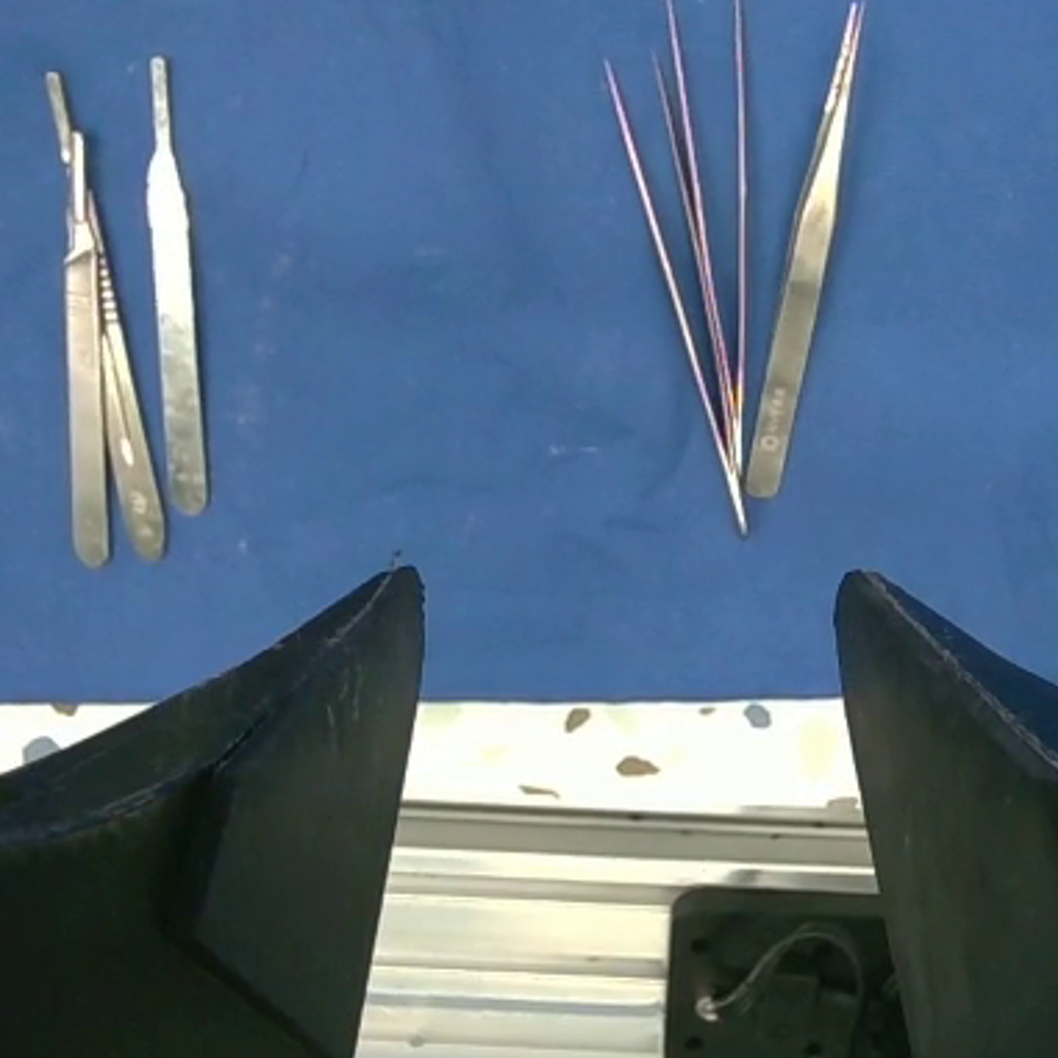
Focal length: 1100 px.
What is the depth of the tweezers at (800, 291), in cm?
28.9
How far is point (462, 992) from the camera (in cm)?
37.1
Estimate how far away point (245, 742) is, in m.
0.09
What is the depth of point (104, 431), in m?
0.31
